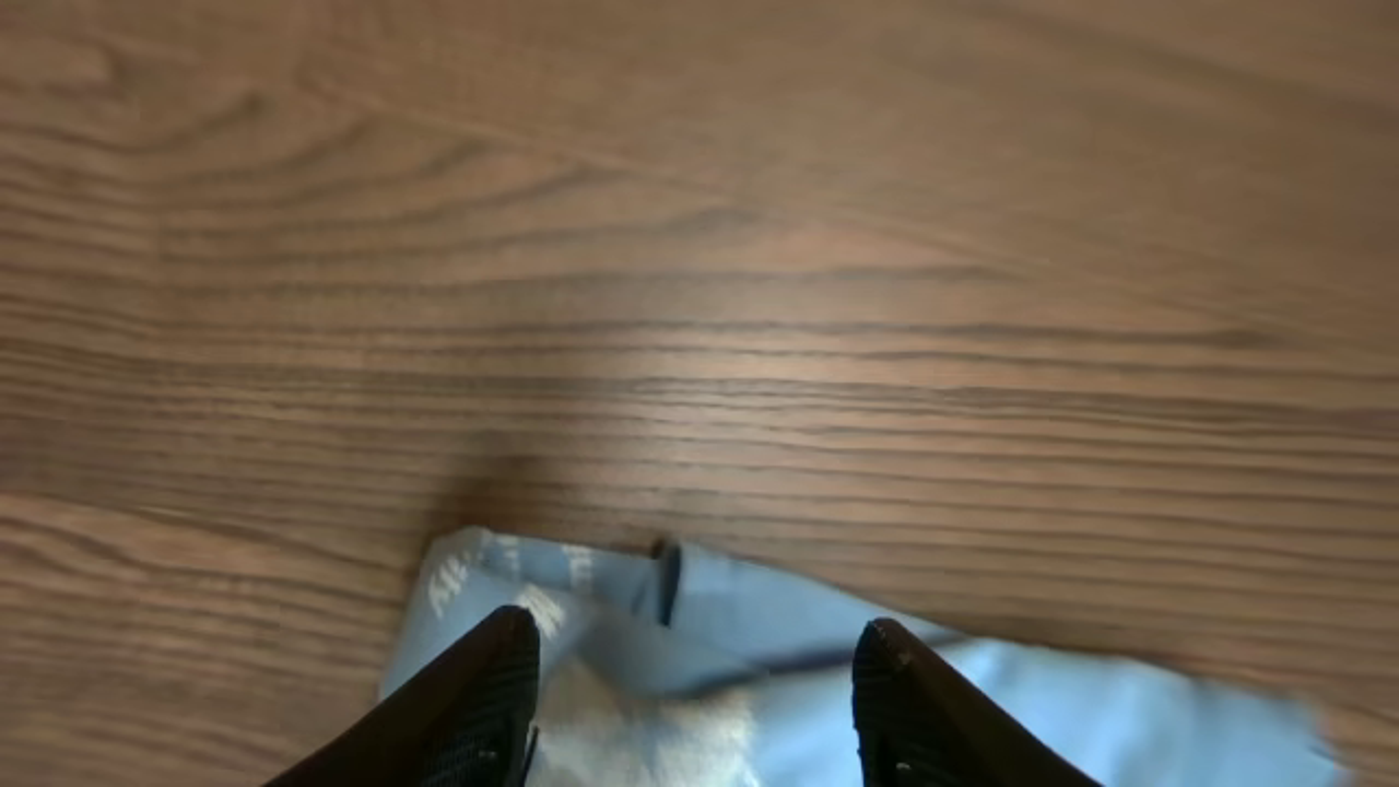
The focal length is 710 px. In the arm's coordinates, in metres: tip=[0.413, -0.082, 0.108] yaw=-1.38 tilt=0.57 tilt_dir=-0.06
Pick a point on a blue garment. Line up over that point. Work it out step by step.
Blue garment: at (696, 643)
Spot straight below the gripper: (635, 546)
Offset right in the image ≈ 0.018 m
Offset up in the image ≈ -0.028 m
Image right, in the arm's axes = (cos(yaw), sin(yaw)) = (cos(-1.38), sin(-1.38)) = (0.190, -0.982)
Image up, in the arm's axes = (-sin(yaw), cos(yaw)) = (0.982, 0.190)
Move = offset right × image right + offset up × image up = 0.018 × (0.190, -0.982) + (-0.028) × (0.982, 0.190) = (-0.024, -0.023) m
Target = tip + move = (0.413, -0.082) + (-0.024, -0.023) = (0.389, -0.105) m
Distance to move = √((-0.024)² + (-0.023)²) = 0.033 m
Lined up already (within 0.02 m)? 0.033 ≥ 0.02, so no
